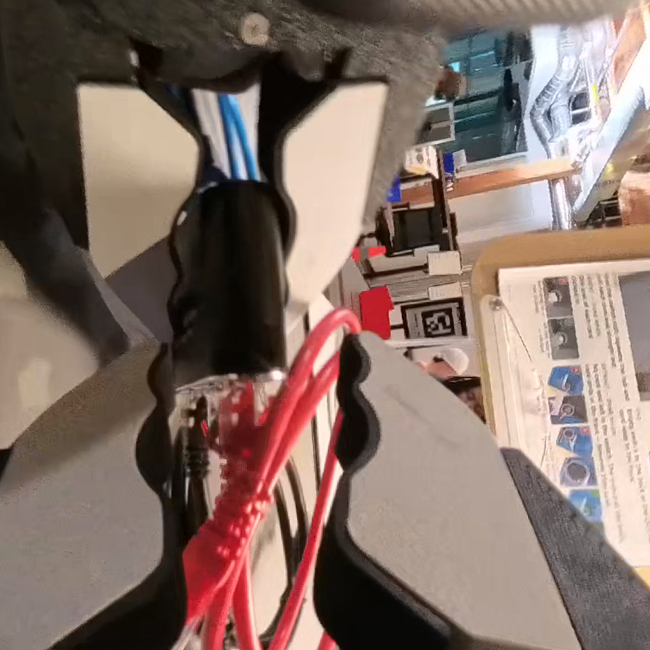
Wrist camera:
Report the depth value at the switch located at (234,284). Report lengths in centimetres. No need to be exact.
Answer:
14
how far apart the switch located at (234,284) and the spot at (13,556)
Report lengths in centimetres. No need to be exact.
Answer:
9
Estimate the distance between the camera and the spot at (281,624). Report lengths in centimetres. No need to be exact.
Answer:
22
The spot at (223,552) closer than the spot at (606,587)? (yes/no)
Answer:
No.
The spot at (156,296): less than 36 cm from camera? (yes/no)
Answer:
Yes.
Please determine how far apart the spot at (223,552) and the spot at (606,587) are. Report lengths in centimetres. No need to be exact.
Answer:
8
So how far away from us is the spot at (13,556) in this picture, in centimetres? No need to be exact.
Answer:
7
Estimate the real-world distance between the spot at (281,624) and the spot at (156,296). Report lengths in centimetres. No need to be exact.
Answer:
15
